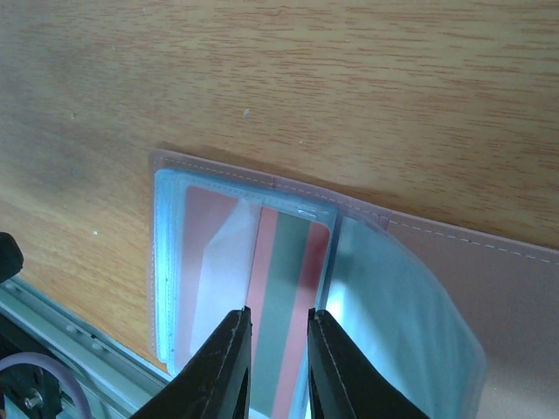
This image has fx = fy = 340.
<question>please estimate depth for the spot at pixel (250, 170)
In millimeters, please. Format: JSON</question>
<answer>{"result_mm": 124}</answer>
<question>closer one? the spot at pixel (502, 128) / the spot at pixel (91, 382)
Format: JSON</question>
<answer>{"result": "spot at pixel (502, 128)"}</answer>
<question>closer one? the spot at pixel (67, 78) / the spot at pixel (27, 193)
Format: JSON</question>
<answer>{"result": "spot at pixel (67, 78)"}</answer>
